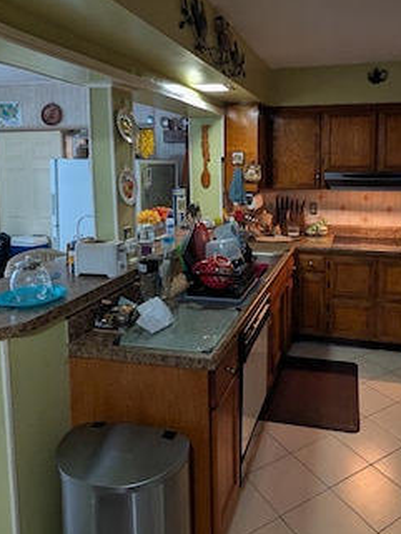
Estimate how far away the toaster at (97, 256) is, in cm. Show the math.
Opposite edges: (73, 258), (127, 258)
Real size ≈ 25.5 cm
Size in the image = 127 - 73 = 54 px
Focal length ≈ 460 px
Depth = focal length * real size / size in the image = 460 * 25.5 / 54 = 217.2 cm
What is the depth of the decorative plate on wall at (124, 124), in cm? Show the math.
Opposite edges: (126, 109), (126, 143)
Real size ≈ 20.0 cm
Size in the image = 143 - 109 = 34 px
Depth = focal length * real size / size in the image = 460 * 20.0 / 34 = 270.6 cm
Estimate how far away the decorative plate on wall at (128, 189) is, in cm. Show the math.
Opposite edges: (127, 168), (127, 205)
Real size ≈ 22.3 cm
Size in the image = 205 - 168 = 37 px
Depth = focal length * real size / size in the image = 460 * 22.3 / 37 = 277.2 cm
